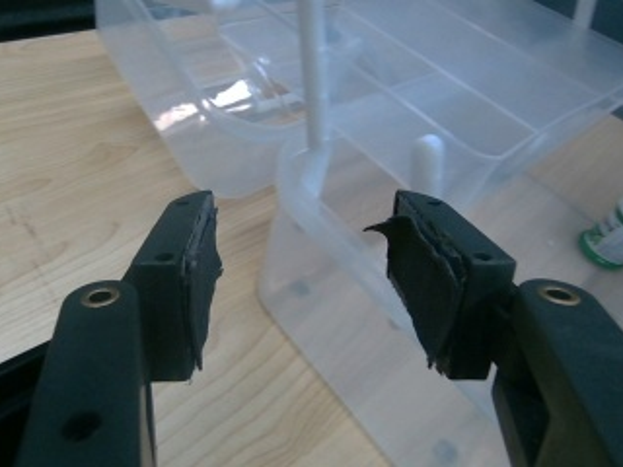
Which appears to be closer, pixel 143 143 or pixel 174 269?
pixel 174 269

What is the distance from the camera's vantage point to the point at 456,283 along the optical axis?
8.3cm

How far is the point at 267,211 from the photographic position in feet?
1.011

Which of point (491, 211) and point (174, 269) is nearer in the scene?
point (174, 269)

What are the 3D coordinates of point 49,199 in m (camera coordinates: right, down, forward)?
(-0.174, -0.023, 0.266)

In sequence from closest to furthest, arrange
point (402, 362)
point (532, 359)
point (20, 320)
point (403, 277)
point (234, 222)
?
point (532, 359), point (403, 277), point (20, 320), point (402, 362), point (234, 222)

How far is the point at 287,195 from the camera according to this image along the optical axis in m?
0.191

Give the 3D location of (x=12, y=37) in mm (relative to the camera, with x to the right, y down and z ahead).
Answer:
(-1068, -701, 1411)

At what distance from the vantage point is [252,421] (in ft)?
0.698

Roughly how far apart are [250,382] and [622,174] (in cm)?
45.4

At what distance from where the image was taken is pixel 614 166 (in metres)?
0.475

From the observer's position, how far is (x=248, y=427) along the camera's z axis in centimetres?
21.1

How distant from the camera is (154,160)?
1.024ft

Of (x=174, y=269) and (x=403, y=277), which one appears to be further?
(x=403, y=277)

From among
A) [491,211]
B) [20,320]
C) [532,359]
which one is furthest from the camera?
[491,211]

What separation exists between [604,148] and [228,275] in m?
0.458

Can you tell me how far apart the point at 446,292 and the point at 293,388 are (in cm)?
16.5

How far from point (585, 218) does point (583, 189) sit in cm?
4.7

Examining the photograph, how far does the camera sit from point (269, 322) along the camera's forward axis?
9.90 inches

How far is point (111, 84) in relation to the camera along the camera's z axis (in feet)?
1.172

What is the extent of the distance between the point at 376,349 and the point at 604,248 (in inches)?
8.63

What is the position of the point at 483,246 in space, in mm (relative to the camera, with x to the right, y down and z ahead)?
(34, 2, 87)

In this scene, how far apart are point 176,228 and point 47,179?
0.797ft
